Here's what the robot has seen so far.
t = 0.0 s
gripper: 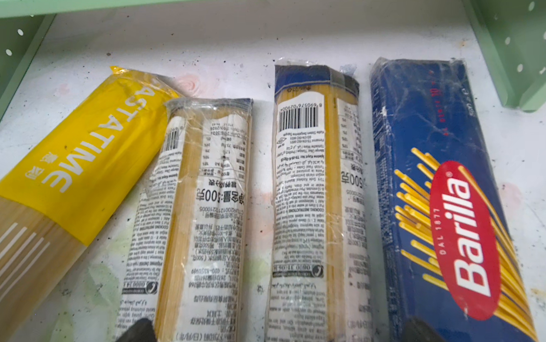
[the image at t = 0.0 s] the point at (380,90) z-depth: 0.218m
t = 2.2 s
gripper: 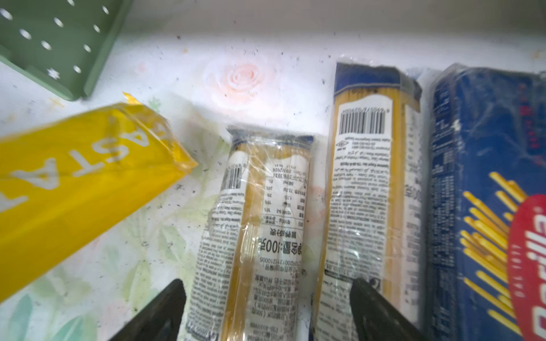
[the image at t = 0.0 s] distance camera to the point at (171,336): 0.162m
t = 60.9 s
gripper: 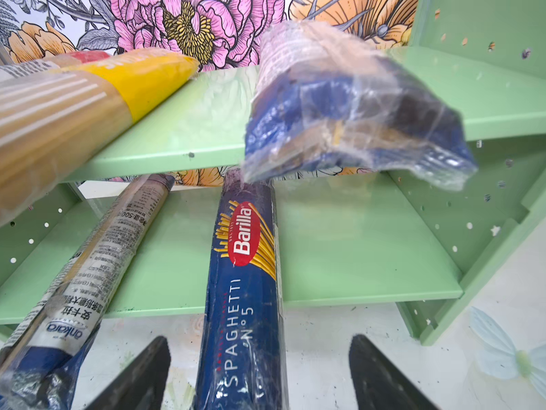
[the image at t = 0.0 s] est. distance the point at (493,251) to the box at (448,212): 0.028m
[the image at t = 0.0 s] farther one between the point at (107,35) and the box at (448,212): The point at (107,35)
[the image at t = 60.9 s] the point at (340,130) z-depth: 0.082m
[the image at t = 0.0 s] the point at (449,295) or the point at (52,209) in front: The point at (449,295)
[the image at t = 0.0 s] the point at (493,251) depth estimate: 0.151m
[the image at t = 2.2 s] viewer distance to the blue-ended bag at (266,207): 0.141m
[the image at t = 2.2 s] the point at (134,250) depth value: 0.180m
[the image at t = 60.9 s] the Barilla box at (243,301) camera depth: 0.169m
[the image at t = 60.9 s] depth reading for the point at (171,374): 0.283m
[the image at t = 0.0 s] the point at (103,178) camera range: 0.216m
